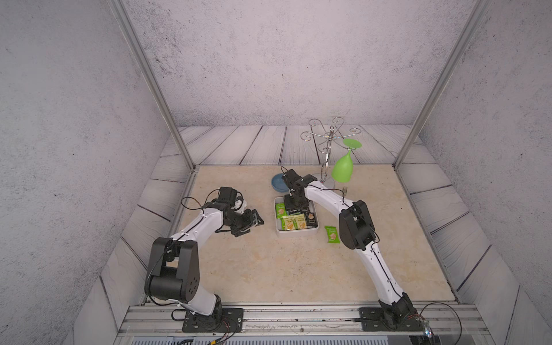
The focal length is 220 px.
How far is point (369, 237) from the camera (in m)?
0.652
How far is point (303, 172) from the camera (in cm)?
120.8
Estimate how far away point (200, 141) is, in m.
1.148
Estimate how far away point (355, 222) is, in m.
0.674
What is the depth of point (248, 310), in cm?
77.6
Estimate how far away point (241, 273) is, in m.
0.863
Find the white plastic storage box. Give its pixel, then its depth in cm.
(313, 232), 95.5 cm
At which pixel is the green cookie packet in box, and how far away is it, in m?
(281, 208), 1.012 m
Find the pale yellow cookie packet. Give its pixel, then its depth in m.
(299, 220), 0.971 m
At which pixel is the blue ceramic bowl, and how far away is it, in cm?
(278, 183), 113.6 cm
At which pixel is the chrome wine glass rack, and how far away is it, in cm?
(328, 136), 90.5 cm
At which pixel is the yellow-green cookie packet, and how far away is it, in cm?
(289, 224), 95.9 cm
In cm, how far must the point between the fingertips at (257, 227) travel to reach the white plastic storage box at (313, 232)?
24.9
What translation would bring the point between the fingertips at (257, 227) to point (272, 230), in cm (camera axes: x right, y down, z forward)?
6.0, 3.2, 7.9
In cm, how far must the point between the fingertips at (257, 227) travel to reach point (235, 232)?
10.8
